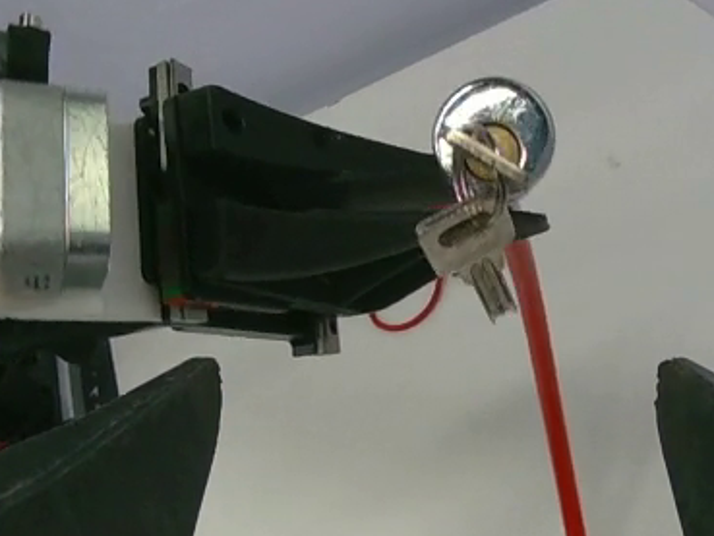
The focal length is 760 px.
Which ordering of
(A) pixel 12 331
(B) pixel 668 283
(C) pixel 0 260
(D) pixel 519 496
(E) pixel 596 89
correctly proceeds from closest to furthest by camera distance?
(C) pixel 0 260, (A) pixel 12 331, (D) pixel 519 496, (B) pixel 668 283, (E) pixel 596 89

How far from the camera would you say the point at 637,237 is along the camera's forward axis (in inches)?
24.38

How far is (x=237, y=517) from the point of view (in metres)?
0.576

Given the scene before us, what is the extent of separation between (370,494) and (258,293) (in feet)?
1.172

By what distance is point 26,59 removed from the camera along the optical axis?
0.581 ft

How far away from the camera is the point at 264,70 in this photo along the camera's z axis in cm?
90.2

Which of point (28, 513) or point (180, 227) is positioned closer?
point (28, 513)

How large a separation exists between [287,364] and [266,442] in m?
0.071

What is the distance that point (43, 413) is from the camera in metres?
0.681

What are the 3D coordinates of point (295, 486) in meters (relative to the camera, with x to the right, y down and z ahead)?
(-0.046, 0.165, 0.576)

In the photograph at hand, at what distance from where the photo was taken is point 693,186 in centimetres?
63.5

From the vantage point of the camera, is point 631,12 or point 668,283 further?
point 631,12

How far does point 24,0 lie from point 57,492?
79.7cm

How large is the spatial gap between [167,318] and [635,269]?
1.541ft

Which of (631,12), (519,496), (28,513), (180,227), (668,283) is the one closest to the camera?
(28,513)

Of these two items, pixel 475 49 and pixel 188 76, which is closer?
pixel 188 76

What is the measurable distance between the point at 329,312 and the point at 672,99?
0.567 metres

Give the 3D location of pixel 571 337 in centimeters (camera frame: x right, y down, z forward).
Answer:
(16.8, 5.4, 57.9)

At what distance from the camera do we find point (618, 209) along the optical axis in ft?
2.115

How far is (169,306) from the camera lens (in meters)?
0.223

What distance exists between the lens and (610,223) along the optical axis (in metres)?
0.638

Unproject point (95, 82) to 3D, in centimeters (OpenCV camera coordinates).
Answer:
(-27.8, -19.9, 84.8)

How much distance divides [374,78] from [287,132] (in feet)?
2.442
